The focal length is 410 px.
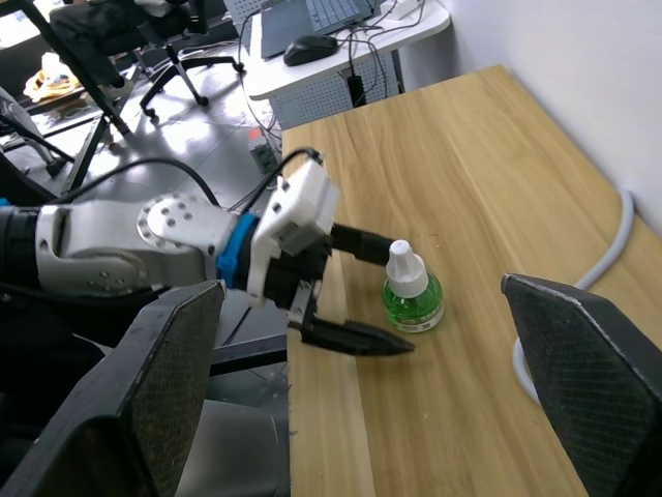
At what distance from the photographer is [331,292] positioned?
358 mm

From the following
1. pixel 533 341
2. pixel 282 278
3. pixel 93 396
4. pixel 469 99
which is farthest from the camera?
pixel 469 99

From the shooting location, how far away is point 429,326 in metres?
0.303

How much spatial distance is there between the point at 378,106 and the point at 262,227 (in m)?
0.369

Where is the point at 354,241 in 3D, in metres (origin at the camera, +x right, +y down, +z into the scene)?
(0.019, -0.007, 0.314)

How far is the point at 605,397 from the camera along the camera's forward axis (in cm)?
6.7

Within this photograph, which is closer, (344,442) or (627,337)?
(627,337)

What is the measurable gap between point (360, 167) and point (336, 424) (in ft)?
0.935

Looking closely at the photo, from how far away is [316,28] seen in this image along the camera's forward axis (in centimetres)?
84.0

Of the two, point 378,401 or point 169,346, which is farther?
point 378,401

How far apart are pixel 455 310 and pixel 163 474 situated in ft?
0.912

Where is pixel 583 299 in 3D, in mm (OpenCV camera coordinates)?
(48, 9, 77)

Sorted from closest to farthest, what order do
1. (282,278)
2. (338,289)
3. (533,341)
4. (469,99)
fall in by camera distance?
(533,341), (282,278), (338,289), (469,99)

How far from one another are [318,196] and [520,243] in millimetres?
196

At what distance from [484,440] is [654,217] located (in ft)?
0.722

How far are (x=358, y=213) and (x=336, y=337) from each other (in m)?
0.172

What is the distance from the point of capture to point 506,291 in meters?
0.105

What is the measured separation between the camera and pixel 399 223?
39.3 cm

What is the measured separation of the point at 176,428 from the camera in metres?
0.073

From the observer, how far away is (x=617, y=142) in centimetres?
33.4

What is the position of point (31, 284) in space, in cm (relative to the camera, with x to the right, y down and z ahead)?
(-20.4, 2.2, 27.4)

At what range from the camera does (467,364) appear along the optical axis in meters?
0.286
